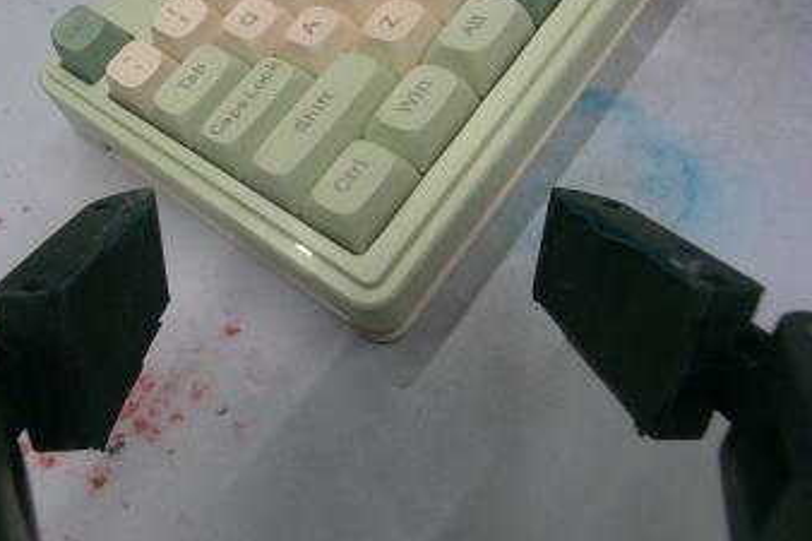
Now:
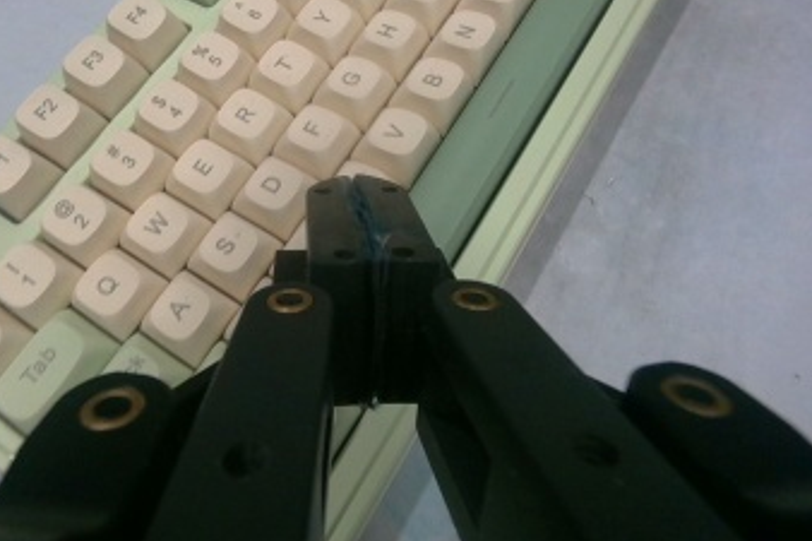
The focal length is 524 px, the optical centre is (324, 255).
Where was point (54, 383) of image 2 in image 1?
[203, 88]
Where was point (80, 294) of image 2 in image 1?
[226, 26]
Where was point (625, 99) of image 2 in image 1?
out of view
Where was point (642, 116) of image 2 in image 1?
out of view
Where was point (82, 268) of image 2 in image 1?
[227, 17]
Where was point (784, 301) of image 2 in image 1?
out of view
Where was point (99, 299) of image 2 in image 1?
[242, 28]
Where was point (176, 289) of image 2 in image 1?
[309, 13]
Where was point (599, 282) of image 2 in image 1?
[745, 14]
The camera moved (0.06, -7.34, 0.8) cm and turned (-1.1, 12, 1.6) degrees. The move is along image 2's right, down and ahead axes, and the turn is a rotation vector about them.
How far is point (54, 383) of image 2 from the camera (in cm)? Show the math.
In image 1: (203, 88)
Lens distortion: small
Corrected for the turn = (203, 88) rotated by (1.1, -12, -1.6) degrees = (73, 69)
Parallax in y = 69 - 383 = -314 px
Pixels from centre = 69 - 255 = -186 px
Depth = (focal length * move down - pixels from centre * move ahead) / parallax = (524 * (-7.34) - (-186) * 0.8) / (-314) = (-3846.16 - (-148.8)) / (-314) = -3697.36 / (-314) = 11.8 cm
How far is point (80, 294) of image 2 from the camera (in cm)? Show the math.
In image 1: (226, 26)
Lens distortion: small
Corrected for the turn = (226, 26) rotated by (1.1, -12, -1.6) degrees = (97, 3)
Parallax in y = 3 - 294 = -291 px
Pixels from centre = 3 - 255 = -252 px
Depth = (focal length * move down - pixels from centre * move ahead) / parallax = (524 * (-7.34) - (-252) * 0.8) / (-291) = (-3846.16 - (-201.6)) / (-291) = -3644.56 / (-291) = 12.5 cm
